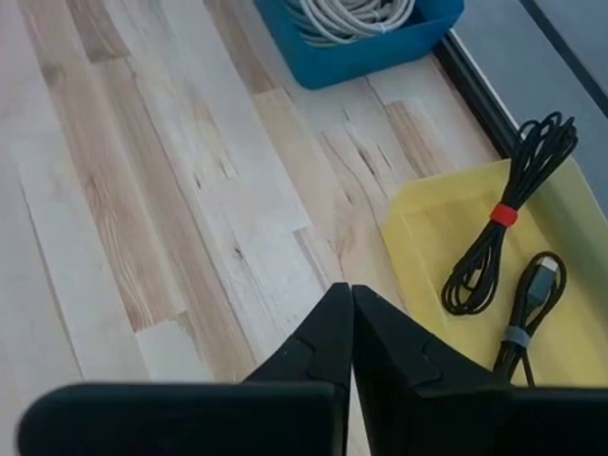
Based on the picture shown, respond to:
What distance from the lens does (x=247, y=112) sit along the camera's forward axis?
416mm

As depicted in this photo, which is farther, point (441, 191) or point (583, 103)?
point (583, 103)

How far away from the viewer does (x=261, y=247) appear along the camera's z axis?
0.37 meters

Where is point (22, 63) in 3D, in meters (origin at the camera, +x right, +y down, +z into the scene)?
(-0.270, -0.157, 0.397)

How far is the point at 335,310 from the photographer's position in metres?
0.08

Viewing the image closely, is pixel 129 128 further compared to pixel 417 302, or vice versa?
pixel 129 128

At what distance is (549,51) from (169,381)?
2108mm

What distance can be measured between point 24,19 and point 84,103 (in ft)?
0.38

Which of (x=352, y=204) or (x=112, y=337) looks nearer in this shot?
(x=112, y=337)

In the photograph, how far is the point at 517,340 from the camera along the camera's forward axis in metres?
0.36

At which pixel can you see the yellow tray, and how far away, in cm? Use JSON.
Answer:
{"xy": [426, 241], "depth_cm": 39.7}

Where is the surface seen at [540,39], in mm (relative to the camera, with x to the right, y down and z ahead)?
(1065, -848, 1818)

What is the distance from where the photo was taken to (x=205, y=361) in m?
0.33

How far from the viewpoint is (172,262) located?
13.95 inches

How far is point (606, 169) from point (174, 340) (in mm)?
1849

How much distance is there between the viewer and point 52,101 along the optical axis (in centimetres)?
38.8

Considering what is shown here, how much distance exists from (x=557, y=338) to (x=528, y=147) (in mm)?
184

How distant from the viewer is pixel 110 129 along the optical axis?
38.7 cm
